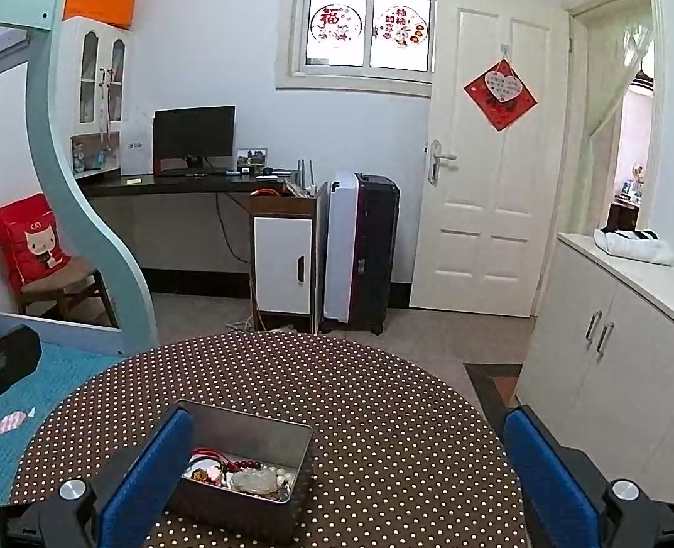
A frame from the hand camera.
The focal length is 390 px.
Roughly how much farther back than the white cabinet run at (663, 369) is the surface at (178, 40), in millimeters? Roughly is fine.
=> That's about 1276 millimetres.
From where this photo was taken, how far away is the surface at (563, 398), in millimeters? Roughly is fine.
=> Maybe 1071 millimetres.
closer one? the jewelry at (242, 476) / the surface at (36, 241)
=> Should be the jewelry at (242, 476).
